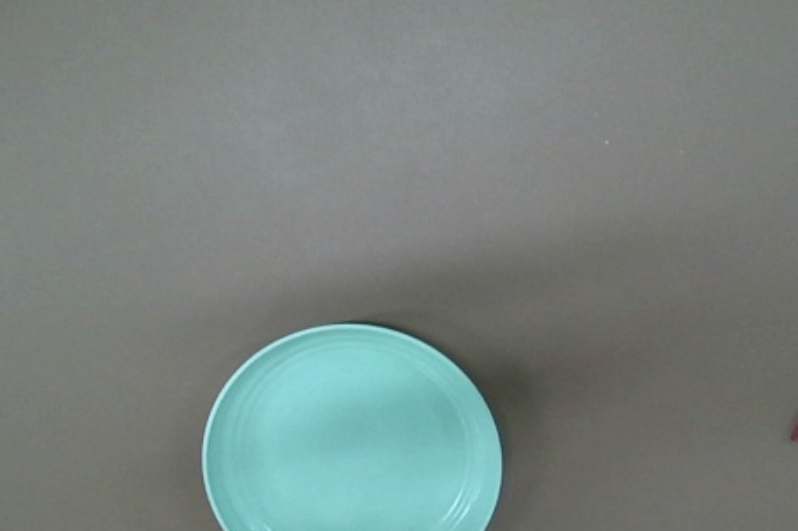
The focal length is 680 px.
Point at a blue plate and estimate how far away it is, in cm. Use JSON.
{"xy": [353, 460], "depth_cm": 46.9}
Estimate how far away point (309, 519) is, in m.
0.479
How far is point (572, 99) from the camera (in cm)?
41.8
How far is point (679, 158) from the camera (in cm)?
42.8
